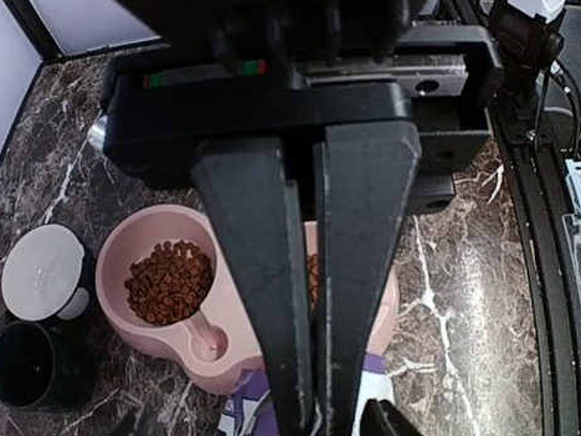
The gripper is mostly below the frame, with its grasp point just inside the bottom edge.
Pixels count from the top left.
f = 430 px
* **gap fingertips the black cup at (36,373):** 403 mm.
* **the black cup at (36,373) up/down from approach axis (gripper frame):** Down 244 mm.
